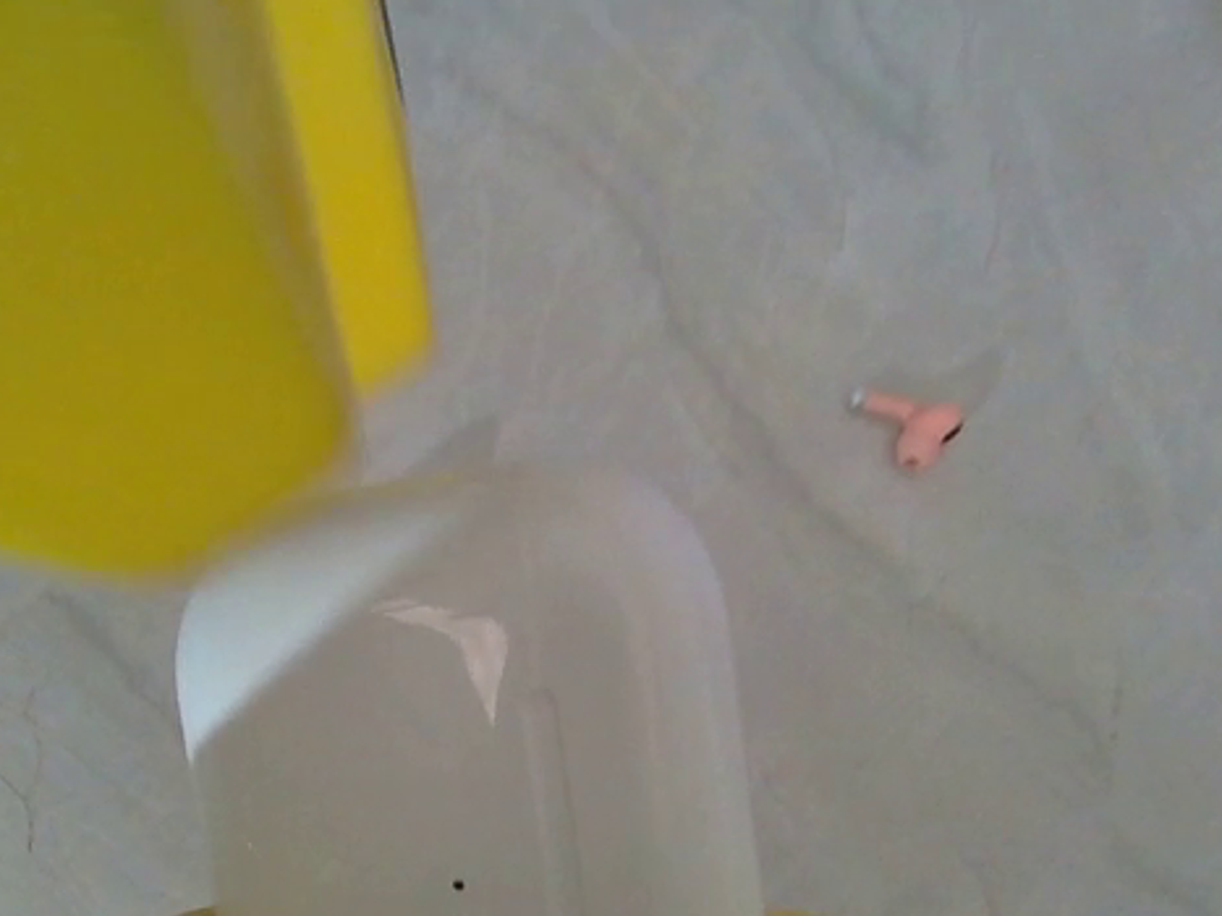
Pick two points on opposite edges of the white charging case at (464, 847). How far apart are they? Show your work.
Actual span ≈ 4.2 cm
Opposite edges: (215, 879), (750, 811)
Span in the image = √((750 - 215)² + (879 - 811)²) = 539 px
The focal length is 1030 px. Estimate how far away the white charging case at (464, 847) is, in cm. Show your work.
Depth = focal length × actual span / span in the image = 1030 × 4.2 / 539 = 8.0 cm
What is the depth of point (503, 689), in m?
0.076
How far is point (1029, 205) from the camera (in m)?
0.353
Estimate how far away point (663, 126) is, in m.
0.329
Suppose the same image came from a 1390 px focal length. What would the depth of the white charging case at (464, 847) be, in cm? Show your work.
Depth = focal length × actual span / span in the image = 1390 × 4.2 / 539 = 10.8 cm
